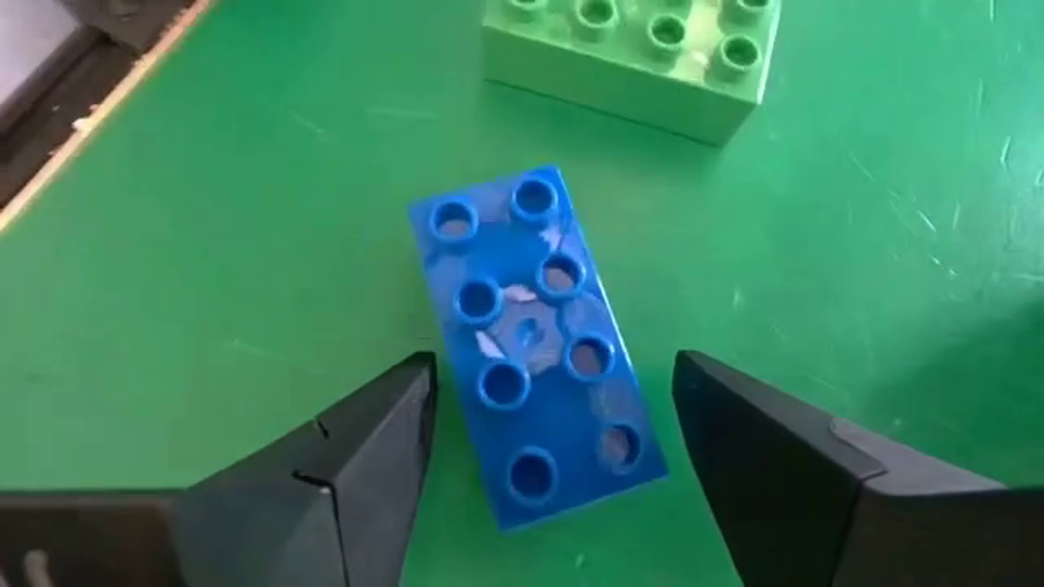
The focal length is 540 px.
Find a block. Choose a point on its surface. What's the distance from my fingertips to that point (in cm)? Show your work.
Where the fingertips would meet: at (571, 385), depth ~ 10.9 cm
Block: at (560, 431), depth ~ 9.3 cm
Forward = object depth - fingertip depth = 9.3 - 10.9 = -1.6 cm
Right of the fingertips ~ -0.4 cm
Down from the fingertips ~ 0.5 cm
Straight-line distance = sqrt(forward**2 + right**2 + down**2) = sqrt((-1.6)**2 + (-0.4)**2 + 0.5**2) = 1.7 cm
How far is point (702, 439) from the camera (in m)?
0.095
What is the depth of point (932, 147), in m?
0.135
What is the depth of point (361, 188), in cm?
12.7
